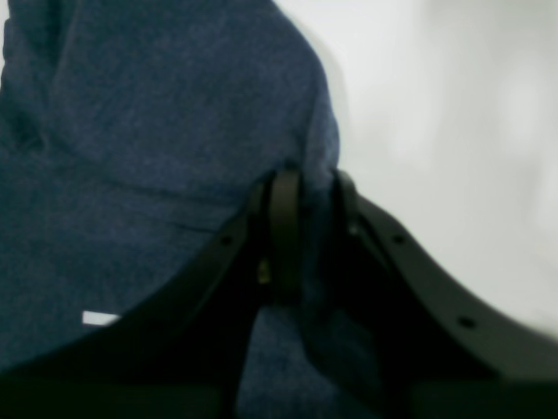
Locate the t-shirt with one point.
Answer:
(143, 116)

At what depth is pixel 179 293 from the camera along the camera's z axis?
0.070m

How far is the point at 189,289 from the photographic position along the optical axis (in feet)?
0.231

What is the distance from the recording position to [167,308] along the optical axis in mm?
66

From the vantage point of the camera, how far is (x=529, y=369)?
0.044m

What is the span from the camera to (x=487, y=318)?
0.180 ft

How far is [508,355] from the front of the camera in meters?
0.047
